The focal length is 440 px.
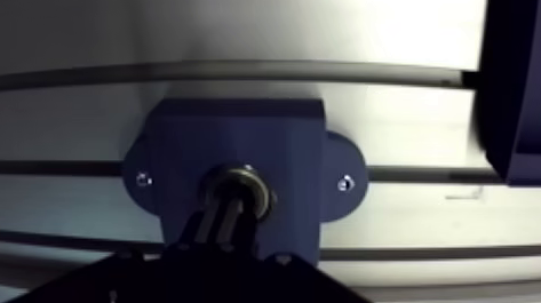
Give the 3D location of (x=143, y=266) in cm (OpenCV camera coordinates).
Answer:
(-3.8, 3.4, 12.4)

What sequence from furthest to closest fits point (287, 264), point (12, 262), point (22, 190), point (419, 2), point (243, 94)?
point (12, 262) → point (22, 190) → point (243, 94) → point (419, 2) → point (287, 264)

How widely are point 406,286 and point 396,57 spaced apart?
13.5cm

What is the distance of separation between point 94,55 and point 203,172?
7.8 cm

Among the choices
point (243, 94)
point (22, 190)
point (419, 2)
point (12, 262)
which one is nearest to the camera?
point (419, 2)

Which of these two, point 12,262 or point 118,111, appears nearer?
point 118,111

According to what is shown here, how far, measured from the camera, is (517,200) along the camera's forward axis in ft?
0.688

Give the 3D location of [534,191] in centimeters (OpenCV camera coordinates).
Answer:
(14.3, 2.0, 20.7)

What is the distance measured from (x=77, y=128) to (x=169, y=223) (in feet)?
0.232

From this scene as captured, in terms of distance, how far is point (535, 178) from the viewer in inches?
6.80

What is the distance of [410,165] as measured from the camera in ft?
0.675

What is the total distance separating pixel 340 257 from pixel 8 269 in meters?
0.221

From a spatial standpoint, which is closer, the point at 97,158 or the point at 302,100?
the point at 302,100

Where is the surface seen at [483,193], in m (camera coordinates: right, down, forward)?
(0.111, 0.021, 0.210)

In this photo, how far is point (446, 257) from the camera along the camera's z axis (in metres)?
0.232

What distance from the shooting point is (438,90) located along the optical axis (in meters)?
0.189

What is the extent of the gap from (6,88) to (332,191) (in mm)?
182

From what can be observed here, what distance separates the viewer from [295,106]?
0.186m

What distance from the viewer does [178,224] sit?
0.198 m

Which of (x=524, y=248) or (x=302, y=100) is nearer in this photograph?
(x=302, y=100)

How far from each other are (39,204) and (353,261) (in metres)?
0.185

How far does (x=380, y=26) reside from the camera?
0.590ft

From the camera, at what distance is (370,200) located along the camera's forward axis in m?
0.216
